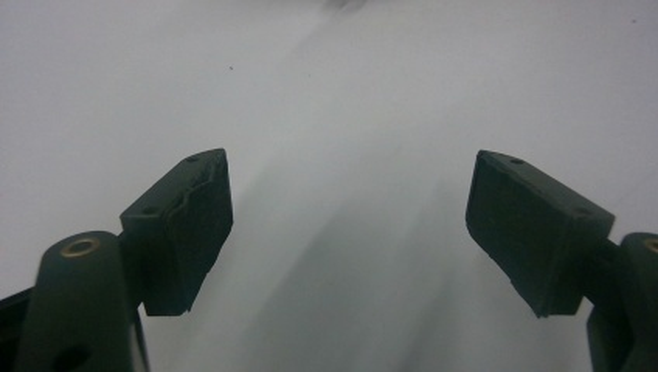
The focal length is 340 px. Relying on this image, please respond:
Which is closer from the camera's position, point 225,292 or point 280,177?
point 225,292

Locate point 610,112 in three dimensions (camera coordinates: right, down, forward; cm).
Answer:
(11.2, -2.9, 13.3)

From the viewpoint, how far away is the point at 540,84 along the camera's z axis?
5.69 inches

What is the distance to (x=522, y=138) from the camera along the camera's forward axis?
0.437ft

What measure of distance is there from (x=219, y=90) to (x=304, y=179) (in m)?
0.07

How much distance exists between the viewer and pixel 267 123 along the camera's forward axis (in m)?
0.16

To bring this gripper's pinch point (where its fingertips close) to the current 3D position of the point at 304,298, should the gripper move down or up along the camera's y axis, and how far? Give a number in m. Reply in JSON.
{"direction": "down", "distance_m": 0.044}

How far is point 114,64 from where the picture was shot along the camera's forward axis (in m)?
0.20

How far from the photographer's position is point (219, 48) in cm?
19.3

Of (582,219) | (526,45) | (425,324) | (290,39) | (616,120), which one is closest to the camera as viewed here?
(582,219)

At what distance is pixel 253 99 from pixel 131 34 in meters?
0.11

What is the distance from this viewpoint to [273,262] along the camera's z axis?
0.12 m

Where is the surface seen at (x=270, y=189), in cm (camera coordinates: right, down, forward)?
(-2.4, 0.2, 14.1)

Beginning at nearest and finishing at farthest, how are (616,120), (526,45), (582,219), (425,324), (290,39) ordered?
(582,219) < (425,324) < (616,120) < (526,45) < (290,39)

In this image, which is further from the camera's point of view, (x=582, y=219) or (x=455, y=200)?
(x=455, y=200)

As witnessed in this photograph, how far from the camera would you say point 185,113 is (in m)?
0.17

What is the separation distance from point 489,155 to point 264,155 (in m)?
0.09

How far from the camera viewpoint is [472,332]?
0.10 metres

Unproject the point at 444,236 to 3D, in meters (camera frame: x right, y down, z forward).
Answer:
(0.041, 0.018, 0.119)

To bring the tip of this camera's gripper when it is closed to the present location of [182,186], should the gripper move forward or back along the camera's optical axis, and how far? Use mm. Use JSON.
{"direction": "back", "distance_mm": 28}

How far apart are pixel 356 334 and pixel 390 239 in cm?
3.4

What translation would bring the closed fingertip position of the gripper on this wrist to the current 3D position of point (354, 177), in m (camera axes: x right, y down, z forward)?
(0.006, 0.001, 0.029)

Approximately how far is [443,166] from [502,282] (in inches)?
1.86

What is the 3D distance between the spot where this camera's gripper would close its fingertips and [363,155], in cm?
3.6

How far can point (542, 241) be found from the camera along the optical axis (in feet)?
0.25

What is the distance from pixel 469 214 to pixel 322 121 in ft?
0.26

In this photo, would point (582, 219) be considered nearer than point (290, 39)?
Yes
